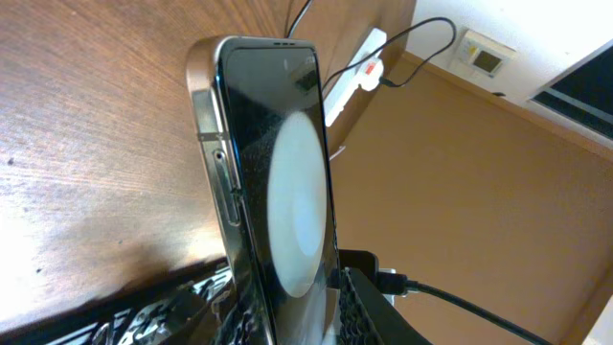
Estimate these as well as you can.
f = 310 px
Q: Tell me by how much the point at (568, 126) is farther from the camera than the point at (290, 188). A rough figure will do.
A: about 77 cm
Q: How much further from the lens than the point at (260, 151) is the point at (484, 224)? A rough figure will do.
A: about 78 cm
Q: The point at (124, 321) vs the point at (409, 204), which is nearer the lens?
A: the point at (124, 321)
